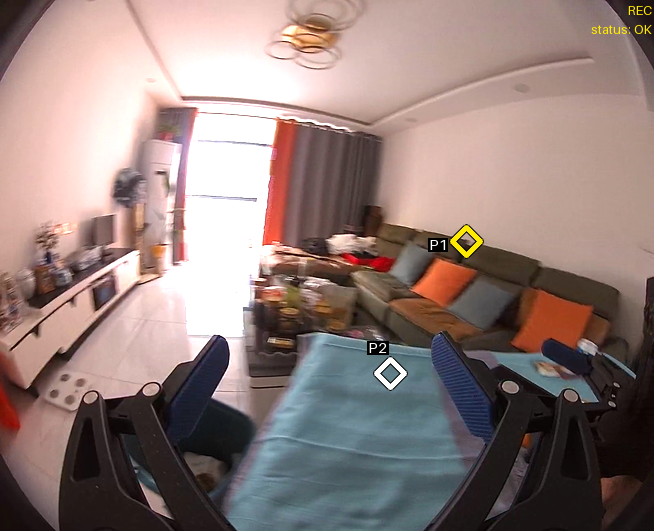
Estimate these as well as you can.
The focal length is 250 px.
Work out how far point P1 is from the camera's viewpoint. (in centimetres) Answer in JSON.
{"estimate_cm": 215.7}

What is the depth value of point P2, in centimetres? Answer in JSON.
{"estimate_cm": 40.9}

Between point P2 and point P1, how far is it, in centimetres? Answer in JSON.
{"estimate_cm": 216.5}

